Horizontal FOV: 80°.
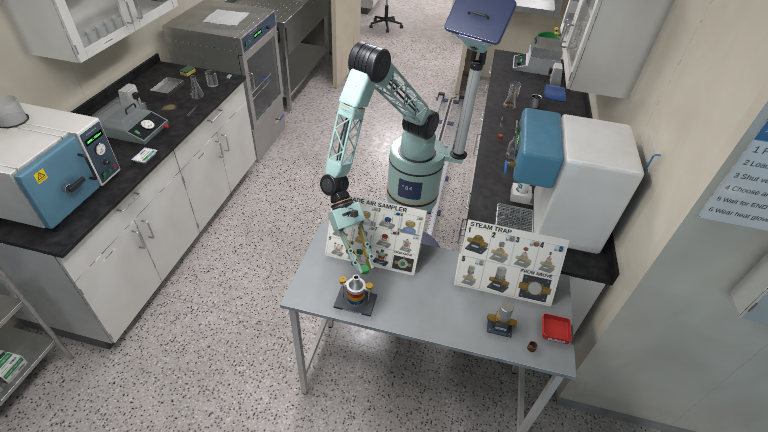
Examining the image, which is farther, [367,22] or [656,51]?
[367,22]

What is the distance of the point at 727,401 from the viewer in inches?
86.38

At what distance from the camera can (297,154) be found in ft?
13.322

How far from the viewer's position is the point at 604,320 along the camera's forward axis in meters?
2.100

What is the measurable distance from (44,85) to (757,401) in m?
3.996

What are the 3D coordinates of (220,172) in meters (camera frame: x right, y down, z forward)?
(-1.178, -0.313, 3.282)

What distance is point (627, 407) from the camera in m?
2.432

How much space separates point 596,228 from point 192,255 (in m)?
2.543

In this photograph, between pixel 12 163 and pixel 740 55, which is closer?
pixel 740 55

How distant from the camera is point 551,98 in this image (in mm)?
3277

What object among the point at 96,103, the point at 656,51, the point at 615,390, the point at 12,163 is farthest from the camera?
the point at 96,103

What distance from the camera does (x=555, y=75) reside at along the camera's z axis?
3.390 metres

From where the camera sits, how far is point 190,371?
2.546 meters

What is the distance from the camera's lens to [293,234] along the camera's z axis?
3350 mm

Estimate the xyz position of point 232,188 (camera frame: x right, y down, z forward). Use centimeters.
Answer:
(-116.7, -21.2, 350.9)

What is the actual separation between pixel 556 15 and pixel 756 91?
11.845 ft

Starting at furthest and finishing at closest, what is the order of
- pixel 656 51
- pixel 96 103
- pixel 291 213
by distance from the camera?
pixel 291 213 > pixel 96 103 > pixel 656 51

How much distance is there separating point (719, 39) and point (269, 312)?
258.0 centimetres

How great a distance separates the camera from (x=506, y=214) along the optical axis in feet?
7.668

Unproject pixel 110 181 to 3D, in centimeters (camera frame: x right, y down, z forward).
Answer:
(-143.2, -18.1, 238.7)

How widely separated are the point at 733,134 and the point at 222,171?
2.947 m

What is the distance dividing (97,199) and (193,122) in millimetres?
779
